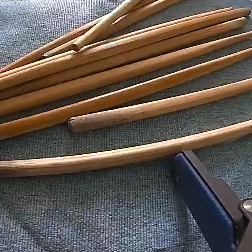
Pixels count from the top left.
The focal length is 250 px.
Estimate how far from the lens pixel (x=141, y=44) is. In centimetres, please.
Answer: 14.4 cm
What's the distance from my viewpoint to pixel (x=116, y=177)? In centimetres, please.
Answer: 11.6 cm
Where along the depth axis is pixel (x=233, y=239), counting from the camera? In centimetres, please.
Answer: 7.2 cm
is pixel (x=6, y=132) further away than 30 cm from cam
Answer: Nope
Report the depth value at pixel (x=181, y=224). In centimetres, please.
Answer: 11.2 cm
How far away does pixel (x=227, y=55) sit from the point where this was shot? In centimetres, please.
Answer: 16.8 cm
